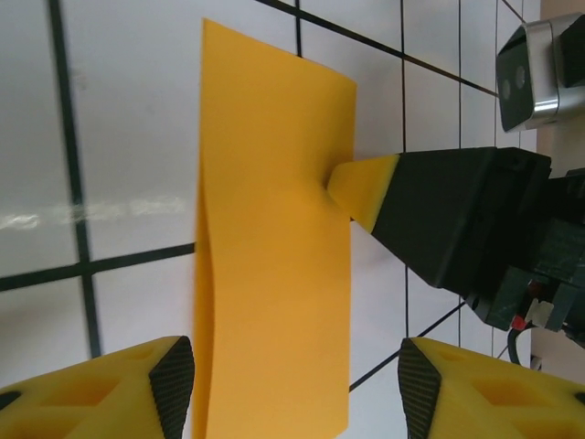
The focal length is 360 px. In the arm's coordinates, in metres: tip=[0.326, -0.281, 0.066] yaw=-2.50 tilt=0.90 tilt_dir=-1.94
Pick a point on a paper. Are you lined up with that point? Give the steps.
Paper: pixel (279, 112)
Where the gripper would land if it went straight down: (183, 311)
Offset right in the image ≈ 0.046 m
Offset up in the image ≈ 0.080 m
Image right, in the arm's axes = (cos(yaw), sin(yaw)) = (cos(-2.50), sin(-2.50)) = (-0.801, -0.598)
Image up, in the arm's axes = (-sin(yaw), cos(yaw)) = (0.598, -0.801)
Move = offset right · image right + offset up · image up = 0.046 · (-0.801, -0.598) + 0.080 · (0.598, -0.801) = (0.011, -0.092) m
Target = tip + move = (0.326, -0.281) + (0.011, -0.092) = (0.337, -0.373) m
Distance to move = √(0.011² + (-0.092)²) = 0.093 m
Lined up (within 0.02 m)? 0.093 ≥ 0.02, so no
